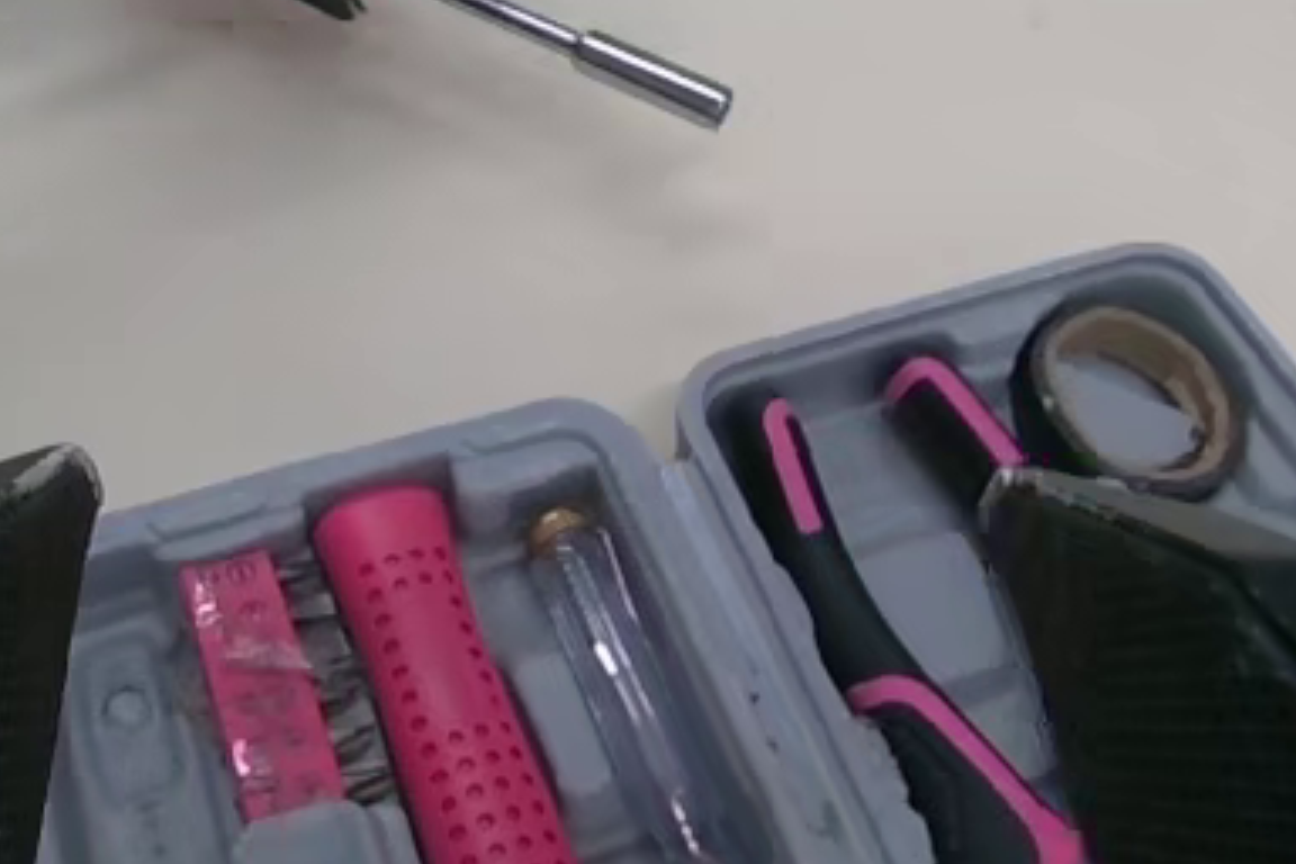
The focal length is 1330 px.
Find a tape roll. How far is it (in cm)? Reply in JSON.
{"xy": [1128, 339], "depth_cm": 26.6}
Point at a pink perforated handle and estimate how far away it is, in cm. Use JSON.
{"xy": [497, 852], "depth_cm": 20.2}
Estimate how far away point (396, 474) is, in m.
0.237
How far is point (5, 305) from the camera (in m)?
0.275
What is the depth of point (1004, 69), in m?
0.320
